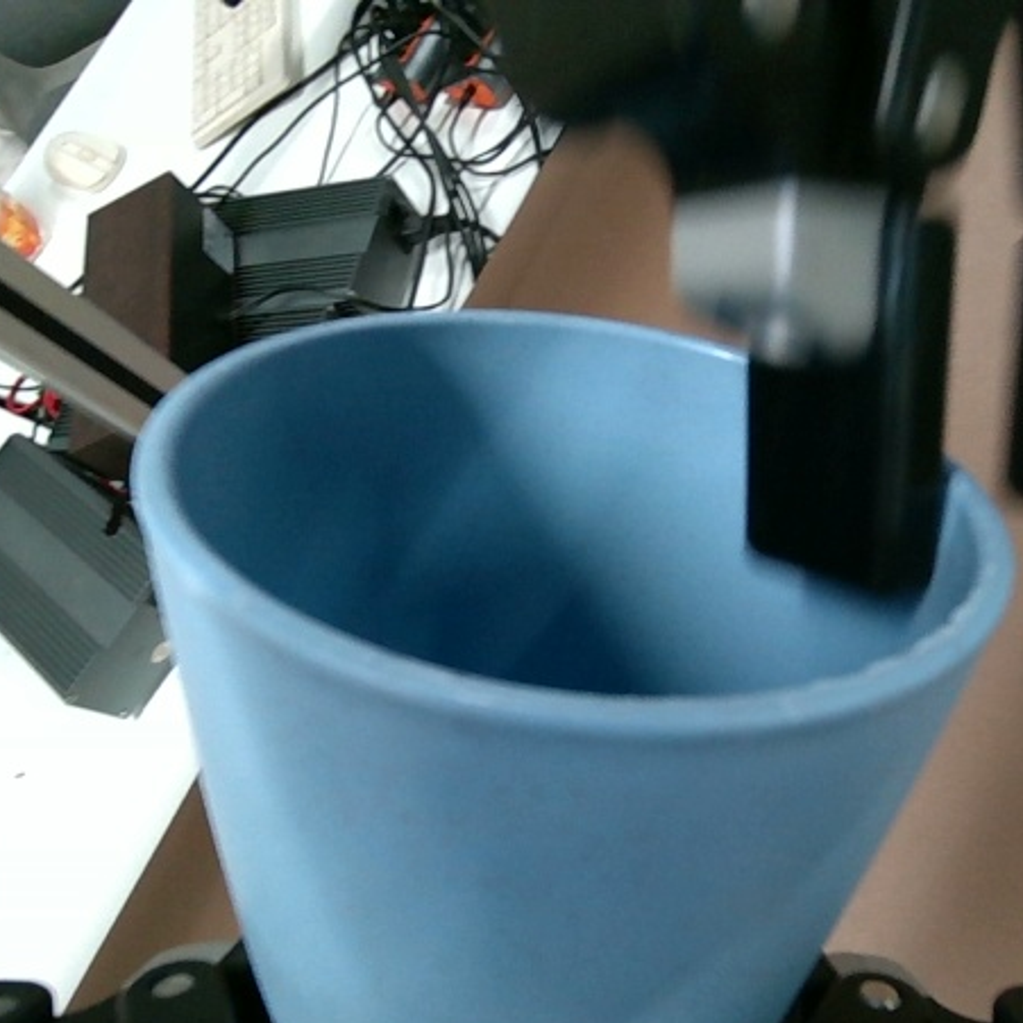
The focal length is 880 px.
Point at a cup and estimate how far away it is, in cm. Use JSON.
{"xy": [559, 765], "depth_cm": 5.9}
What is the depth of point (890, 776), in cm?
7.2
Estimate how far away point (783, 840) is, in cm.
6.9
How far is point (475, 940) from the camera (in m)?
0.072
